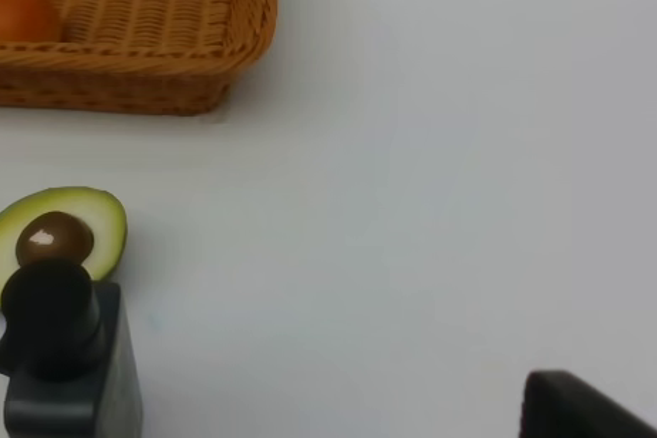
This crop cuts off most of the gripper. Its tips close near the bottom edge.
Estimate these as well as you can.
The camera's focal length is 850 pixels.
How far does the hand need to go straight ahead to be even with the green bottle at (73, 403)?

Looks like 0.157m.

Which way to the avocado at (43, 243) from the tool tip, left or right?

Left, no doubt.

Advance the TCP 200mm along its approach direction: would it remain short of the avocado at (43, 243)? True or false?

true

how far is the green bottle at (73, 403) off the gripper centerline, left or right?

From here, 0.051m left.

